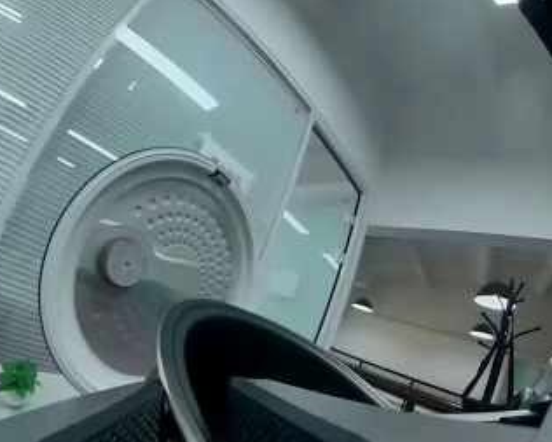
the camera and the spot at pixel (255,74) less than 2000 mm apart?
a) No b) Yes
b) Yes

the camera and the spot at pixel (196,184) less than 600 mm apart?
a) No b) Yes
b) Yes

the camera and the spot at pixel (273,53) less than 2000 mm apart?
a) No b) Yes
b) Yes

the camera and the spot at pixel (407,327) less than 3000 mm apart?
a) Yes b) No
b) No

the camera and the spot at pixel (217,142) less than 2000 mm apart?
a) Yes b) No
a) Yes

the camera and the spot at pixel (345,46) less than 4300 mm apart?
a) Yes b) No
a) Yes

